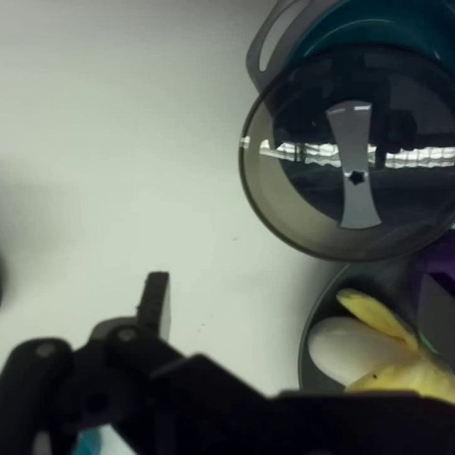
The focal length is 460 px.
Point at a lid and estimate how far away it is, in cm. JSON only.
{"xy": [365, 138], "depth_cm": 20.9}
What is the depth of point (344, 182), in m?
0.220
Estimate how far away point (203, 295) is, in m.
0.362
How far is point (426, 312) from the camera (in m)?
0.155
